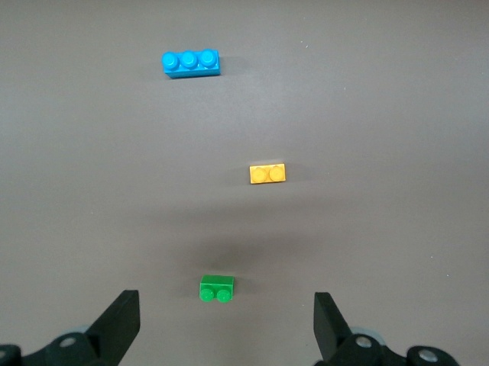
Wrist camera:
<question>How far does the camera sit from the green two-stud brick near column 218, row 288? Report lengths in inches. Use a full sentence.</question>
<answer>The camera sees the green two-stud brick near column 218, row 288 at a depth of 22.1 inches.</answer>
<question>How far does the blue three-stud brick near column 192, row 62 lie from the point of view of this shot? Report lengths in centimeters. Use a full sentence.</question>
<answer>The blue three-stud brick near column 192, row 62 has a depth from the camera of 48.6 centimeters.</answer>
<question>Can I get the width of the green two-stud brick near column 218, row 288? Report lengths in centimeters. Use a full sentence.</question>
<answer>Side to side, the width of the green two-stud brick near column 218, row 288 is about 4.4 centimeters.</answer>
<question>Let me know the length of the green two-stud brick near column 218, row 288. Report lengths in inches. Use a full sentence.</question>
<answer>Tip to tip, the green two-stud brick near column 218, row 288 measures about 2.5 inches.</answer>
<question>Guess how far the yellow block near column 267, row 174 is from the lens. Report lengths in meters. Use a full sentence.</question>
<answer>Seen from the camera, the yellow block near column 267, row 174 lies at a depth of 0.529 meters.</answer>
